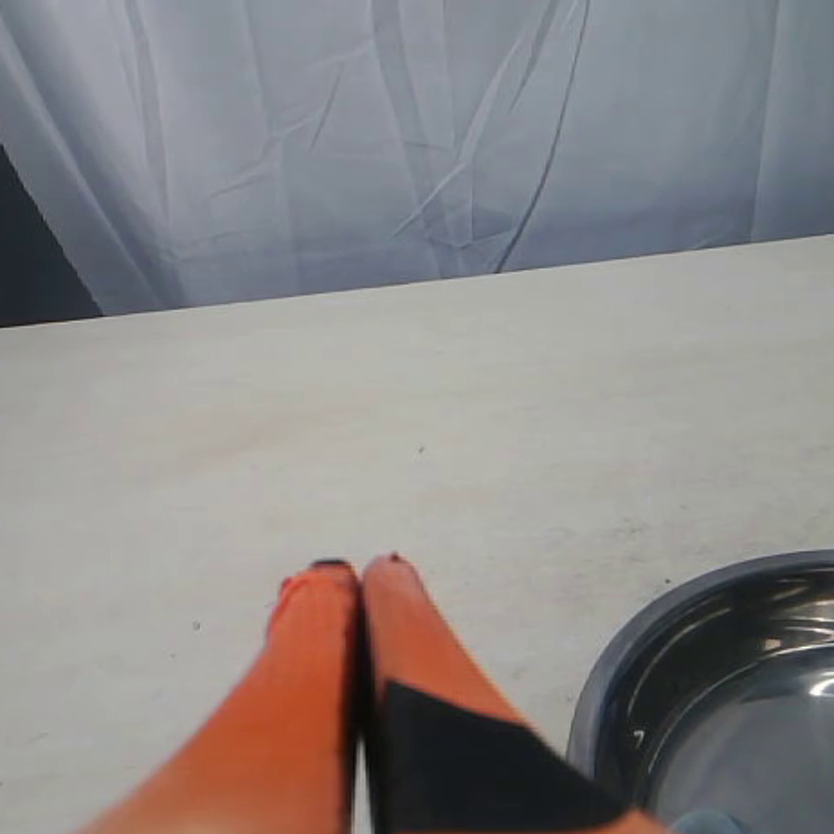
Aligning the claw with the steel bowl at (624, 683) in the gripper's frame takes 0.092 m right and 0.128 m down.
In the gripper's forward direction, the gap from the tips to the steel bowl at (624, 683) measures 0.149 m.
